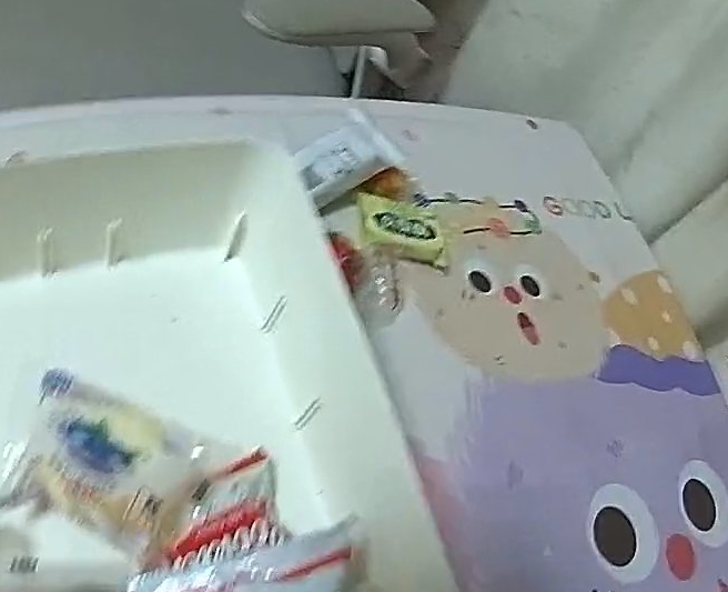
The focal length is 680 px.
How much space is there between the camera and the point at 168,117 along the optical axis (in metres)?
0.463

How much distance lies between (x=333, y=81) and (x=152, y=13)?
10.05 inches

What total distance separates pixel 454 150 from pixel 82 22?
0.537 metres

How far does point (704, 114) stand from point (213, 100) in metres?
0.406

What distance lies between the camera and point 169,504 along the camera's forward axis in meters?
0.280

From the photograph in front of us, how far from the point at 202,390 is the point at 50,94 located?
525 mm

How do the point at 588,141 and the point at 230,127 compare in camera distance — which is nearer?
the point at 230,127

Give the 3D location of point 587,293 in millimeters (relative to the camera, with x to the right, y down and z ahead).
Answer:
(175, -8, 520)

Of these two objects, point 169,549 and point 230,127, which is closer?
point 169,549

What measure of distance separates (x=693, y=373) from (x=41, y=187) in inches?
19.58

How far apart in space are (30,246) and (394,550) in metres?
0.241

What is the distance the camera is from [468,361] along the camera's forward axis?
1.424 ft

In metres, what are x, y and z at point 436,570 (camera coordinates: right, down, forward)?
(0.031, 0.107, 0.256)

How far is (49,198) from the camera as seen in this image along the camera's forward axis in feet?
1.035

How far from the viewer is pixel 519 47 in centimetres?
69.7

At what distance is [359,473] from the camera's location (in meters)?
0.307

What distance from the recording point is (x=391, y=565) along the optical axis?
28.5 centimetres

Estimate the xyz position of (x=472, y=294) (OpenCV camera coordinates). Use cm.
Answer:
(7.4, -0.2, 46.8)

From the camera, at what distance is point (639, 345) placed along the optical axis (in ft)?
1.688

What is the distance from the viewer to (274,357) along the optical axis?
375mm

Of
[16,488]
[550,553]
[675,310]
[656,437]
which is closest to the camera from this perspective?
[16,488]

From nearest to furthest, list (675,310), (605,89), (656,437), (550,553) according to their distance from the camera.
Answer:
1. (550,553)
2. (656,437)
3. (675,310)
4. (605,89)

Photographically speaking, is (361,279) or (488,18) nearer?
(361,279)
